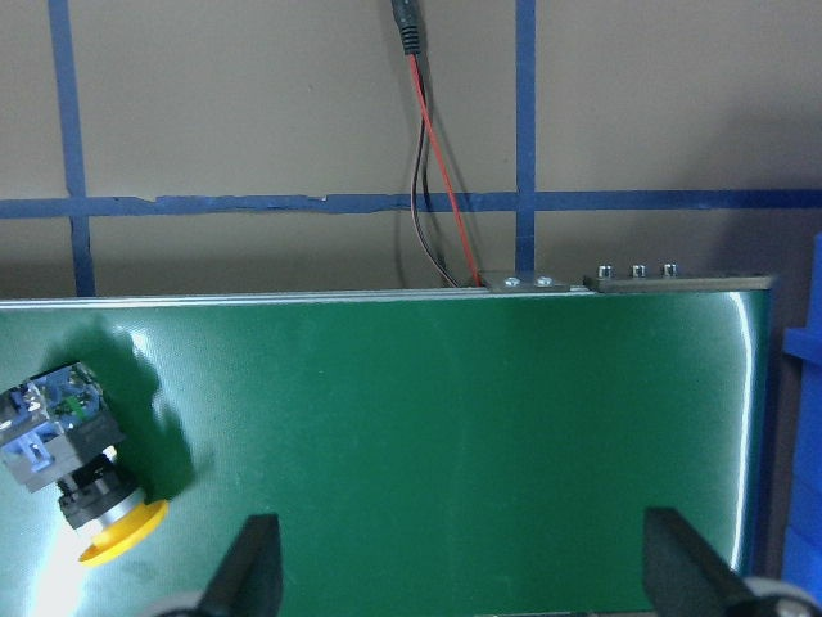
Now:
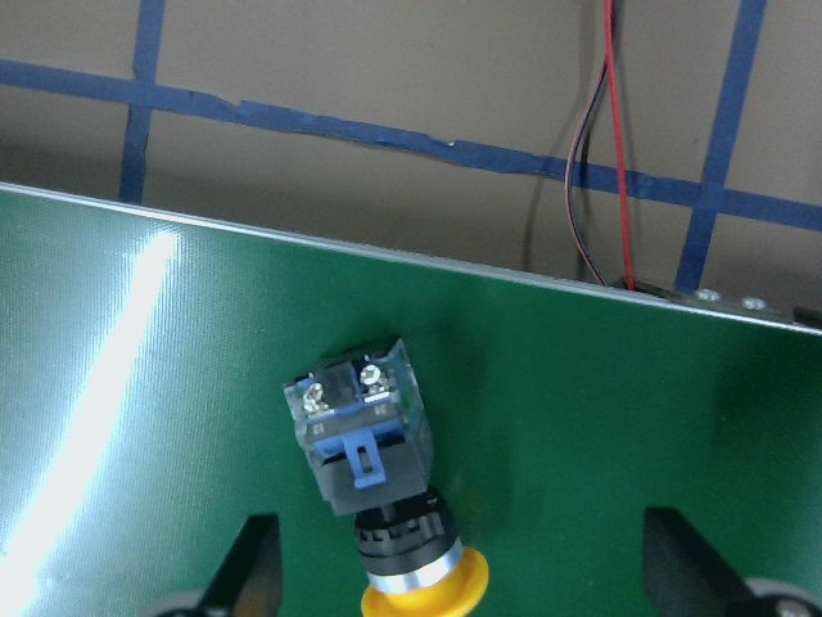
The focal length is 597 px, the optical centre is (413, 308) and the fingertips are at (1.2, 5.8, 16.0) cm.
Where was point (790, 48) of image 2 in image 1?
[560, 78]
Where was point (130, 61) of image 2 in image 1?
[63, 183]
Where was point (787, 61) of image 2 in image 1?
[560, 88]
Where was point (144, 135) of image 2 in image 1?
[86, 238]
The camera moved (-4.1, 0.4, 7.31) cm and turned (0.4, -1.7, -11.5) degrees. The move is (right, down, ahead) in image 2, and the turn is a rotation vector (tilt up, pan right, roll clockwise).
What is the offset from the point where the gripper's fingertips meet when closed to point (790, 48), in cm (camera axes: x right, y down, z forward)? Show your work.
Same point in image 1: (560, 78)
Lens distortion: small
With the camera's turn undone = (560, 78) rotated by (-0.4, 1.7, 11.5) degrees = (621, 117)
Parallax in x = 621 - 790 = -169 px
Pixels from centre = 621 - 413 = 208 px
Depth = (focal length × move right - pixels from centre × move ahead) / parallax = (597 × (-4.1) - 208 × 7.31) / (-169) = (-2447.7 - 1520.48) / (-169) = -3968.18 / (-169) = 23.5 cm
Right of the camera = (x - centre x) × depth / focal length = (790 - 413) × 23.5 / 597 = 14.8 cm
Down from the camera = (y - centre y) × depth / focal length = (48 - 308) × 23.5 / 597 = -10.2 cm
Offset = (right, down, depth) - fingertips = (14.8, -10.2, 23.5) - (1.2, 5.8, 16.0) = (13.6, -16.0, 7.5) cm
Between the fingers? no
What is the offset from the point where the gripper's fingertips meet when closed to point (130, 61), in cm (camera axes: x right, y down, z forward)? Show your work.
Same point in image 1: (63, 183)
Lens distortion: small
With the camera's turn undone = (63, 183) rotated by (-0.4, 1.7, 11.5) degrees = (118, 125)
Parallax in y = 125 - 61 = 64 px
Pixels from centre = 125 - 308 = -183 px
Depth = (focal length × move down - pixels from centre × move ahead) / parallax = (597 × 0.4 - (-183) × 7.31) / 64 = (238.8 - (-1337.73)) / 64 = 1576.53 / 64 = 24.6 cm
Right of the camera = (x - centre x) × depth / focal length = (130 - 413) × 24.6 / 597 = -11.7 cm
Down from the camera = (y - centre y) × depth / focal length = (61 - 308) × 24.6 / 597 = -10.2 cm
Offset = (right, down, depth) - fingertips = (-11.7, -10.2, 24.6) - (1.2, 5.8, 16.0) = (-12.9, -16.0, 8.6) cm
Between the fingers? no
